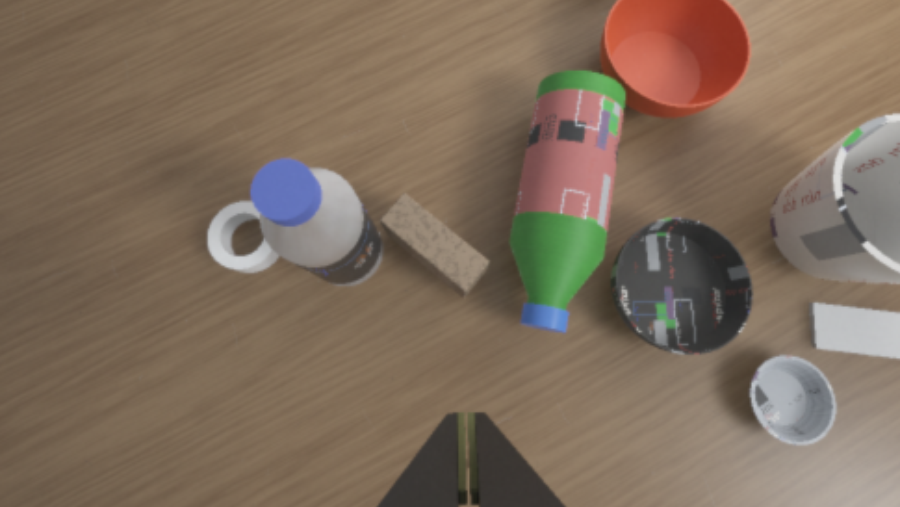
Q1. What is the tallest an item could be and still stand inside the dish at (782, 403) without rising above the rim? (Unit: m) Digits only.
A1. 0.014

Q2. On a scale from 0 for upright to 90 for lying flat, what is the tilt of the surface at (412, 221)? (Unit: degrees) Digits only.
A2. 90

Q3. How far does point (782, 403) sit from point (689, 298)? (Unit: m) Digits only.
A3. 0.091

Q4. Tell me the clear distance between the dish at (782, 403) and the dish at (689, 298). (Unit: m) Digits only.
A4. 0.029

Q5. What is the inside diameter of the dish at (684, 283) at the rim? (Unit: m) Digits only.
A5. 0.090

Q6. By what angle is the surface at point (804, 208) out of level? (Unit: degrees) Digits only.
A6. 82

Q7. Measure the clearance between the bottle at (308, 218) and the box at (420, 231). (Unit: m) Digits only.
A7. 0.005

